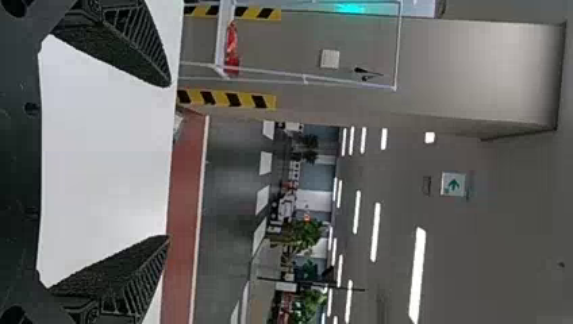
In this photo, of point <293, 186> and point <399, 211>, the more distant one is point <293, 186>.
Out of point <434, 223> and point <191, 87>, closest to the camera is point <191, 87>.
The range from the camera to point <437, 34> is 7 ft.
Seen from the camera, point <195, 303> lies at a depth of 10 ft.
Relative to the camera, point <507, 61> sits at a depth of 6 ft.
